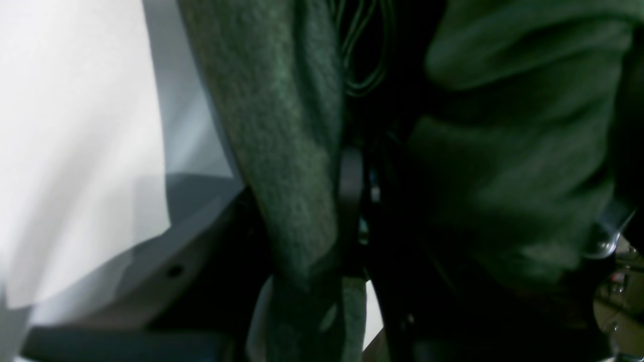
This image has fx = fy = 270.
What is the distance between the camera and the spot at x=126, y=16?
About 6.0 cm.
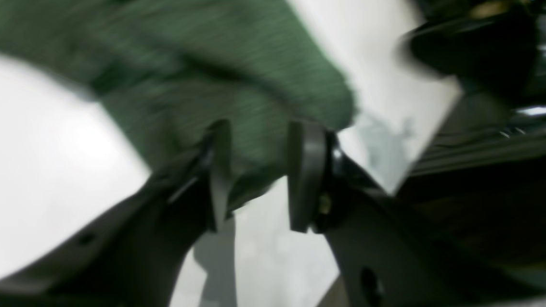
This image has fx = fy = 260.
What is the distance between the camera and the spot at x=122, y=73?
About 14.7 cm.
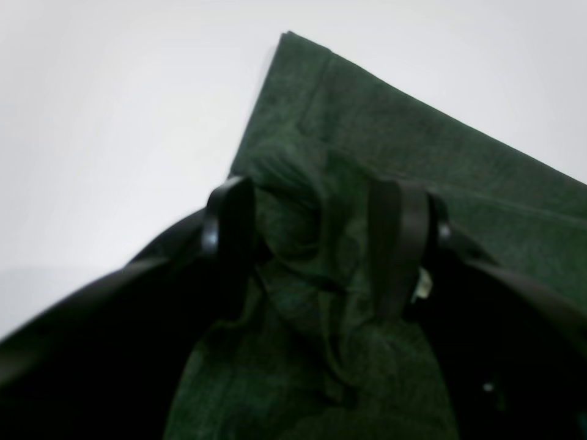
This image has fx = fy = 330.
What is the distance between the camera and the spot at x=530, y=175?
About 16.4 cm.
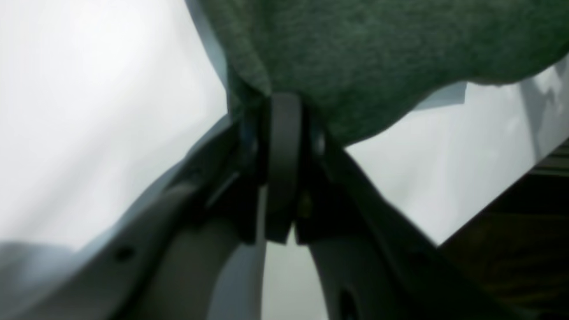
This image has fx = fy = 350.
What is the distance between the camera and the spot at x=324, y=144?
About 9.5 cm.
